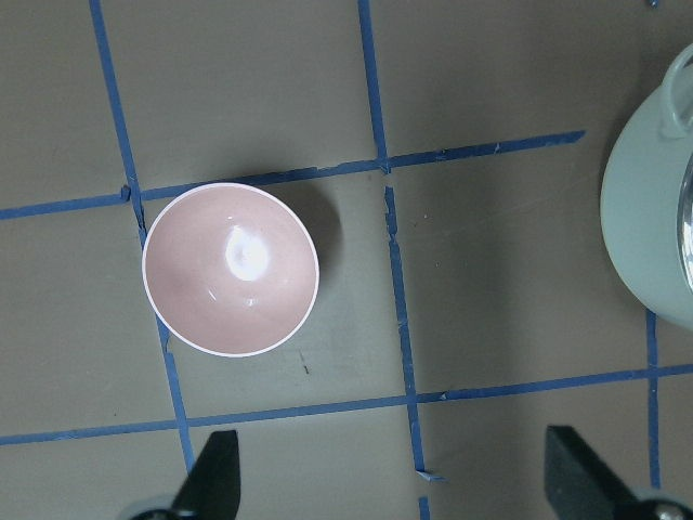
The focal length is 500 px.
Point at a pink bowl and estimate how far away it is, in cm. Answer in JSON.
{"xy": [232, 273], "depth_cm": 48.1}
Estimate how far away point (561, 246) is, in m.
0.47
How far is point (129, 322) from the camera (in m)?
0.50
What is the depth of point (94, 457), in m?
0.53
